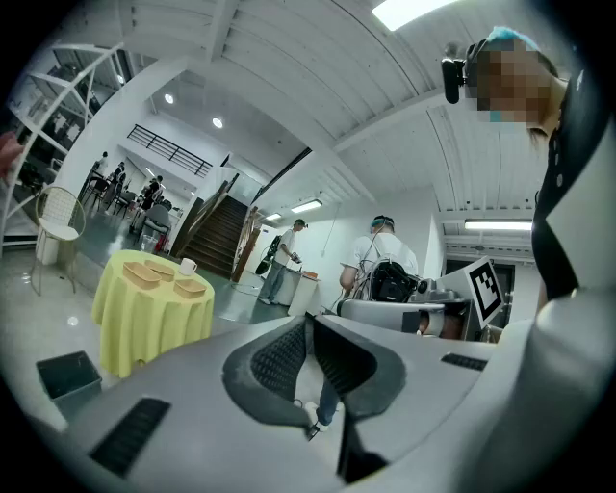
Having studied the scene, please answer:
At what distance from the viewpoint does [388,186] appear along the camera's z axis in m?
2.173

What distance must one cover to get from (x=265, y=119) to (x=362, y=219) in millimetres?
5535

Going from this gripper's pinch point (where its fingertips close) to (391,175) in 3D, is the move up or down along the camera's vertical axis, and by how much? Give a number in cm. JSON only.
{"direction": "up", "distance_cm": 114.0}

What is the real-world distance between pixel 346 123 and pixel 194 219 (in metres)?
3.155

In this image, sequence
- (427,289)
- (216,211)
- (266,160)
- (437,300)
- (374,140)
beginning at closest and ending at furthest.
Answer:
1. (437,300)
2. (427,289)
3. (374,140)
4. (216,211)
5. (266,160)

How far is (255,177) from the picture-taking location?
7170mm

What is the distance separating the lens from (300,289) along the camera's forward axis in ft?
7.722

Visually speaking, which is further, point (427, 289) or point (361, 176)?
point (361, 176)

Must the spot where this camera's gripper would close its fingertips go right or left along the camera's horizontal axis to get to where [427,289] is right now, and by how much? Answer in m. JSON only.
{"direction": "right", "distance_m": 0.139}

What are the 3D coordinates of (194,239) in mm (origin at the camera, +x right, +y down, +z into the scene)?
(-2703, -149, 2997)

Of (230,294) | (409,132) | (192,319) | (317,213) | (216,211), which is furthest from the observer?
(216,211)

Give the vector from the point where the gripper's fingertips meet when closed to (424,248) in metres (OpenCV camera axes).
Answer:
(1.489, -0.009, 1.449)

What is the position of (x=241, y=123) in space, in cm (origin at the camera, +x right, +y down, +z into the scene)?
(-283.5, -523.1, 484.0)

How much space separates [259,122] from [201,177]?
3.492 m

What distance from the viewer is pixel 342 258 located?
2593mm

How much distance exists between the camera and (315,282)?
2.371 meters

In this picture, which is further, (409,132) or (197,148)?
(197,148)

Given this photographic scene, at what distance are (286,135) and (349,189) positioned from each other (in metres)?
4.449

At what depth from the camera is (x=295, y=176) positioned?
2.698 metres

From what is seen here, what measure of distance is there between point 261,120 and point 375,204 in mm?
5650

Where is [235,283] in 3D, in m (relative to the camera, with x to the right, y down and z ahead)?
(-1.516, 0.806, 2.837)

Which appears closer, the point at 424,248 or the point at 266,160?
the point at 424,248

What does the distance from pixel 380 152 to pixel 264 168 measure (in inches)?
265.28

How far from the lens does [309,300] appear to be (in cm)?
232.1

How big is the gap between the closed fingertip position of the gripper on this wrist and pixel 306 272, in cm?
240.7

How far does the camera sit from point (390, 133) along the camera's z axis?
1.351 m

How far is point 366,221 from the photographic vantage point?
249.0 centimetres
